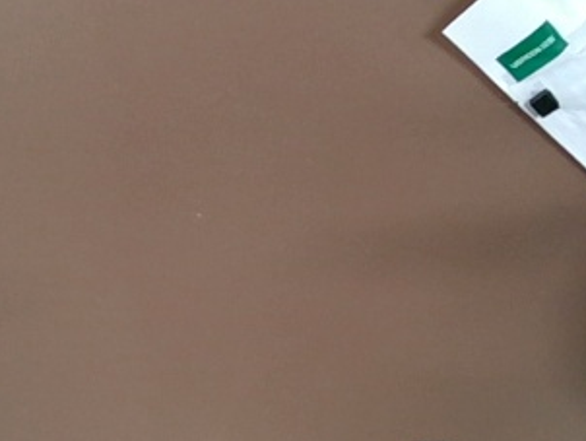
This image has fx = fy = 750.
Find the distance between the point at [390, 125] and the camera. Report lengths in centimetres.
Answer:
52.2
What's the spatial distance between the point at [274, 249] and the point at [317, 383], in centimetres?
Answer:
11.5
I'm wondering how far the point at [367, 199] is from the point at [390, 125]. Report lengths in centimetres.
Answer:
5.5
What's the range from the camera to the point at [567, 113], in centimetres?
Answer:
52.3
